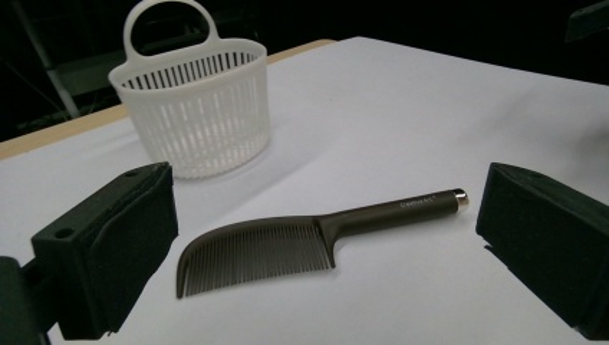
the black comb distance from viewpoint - 22.0 centimeters
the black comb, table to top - 2.0 centimeters
